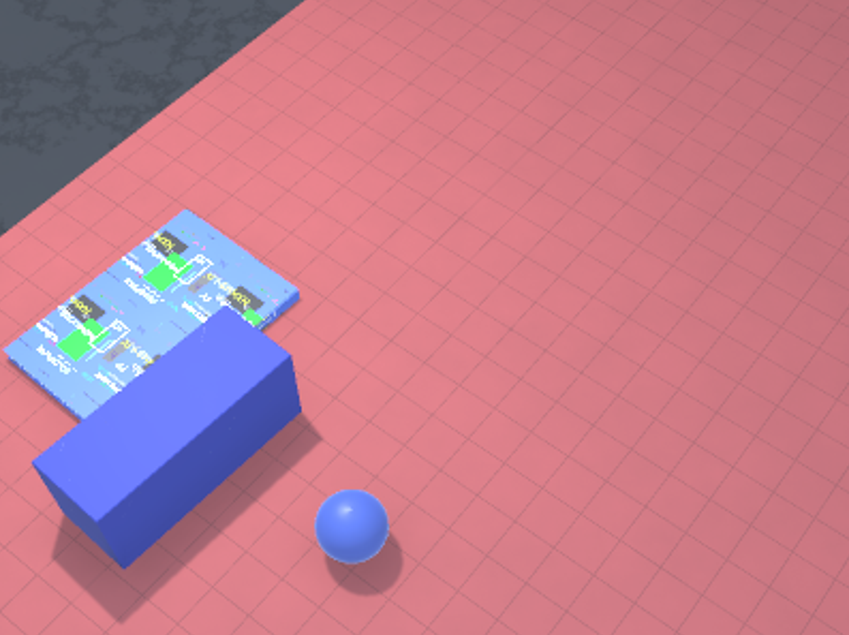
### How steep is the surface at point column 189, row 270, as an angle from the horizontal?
Around 0 deg

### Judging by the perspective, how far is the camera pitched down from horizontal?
Around 54 deg

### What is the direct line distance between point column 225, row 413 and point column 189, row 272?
Around 21 centimeters

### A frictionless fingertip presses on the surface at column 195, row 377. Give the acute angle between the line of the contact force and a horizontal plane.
Around 90 deg

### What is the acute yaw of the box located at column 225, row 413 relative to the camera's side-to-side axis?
Around 48 deg

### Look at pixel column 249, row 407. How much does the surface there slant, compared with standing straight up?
Around 1 deg

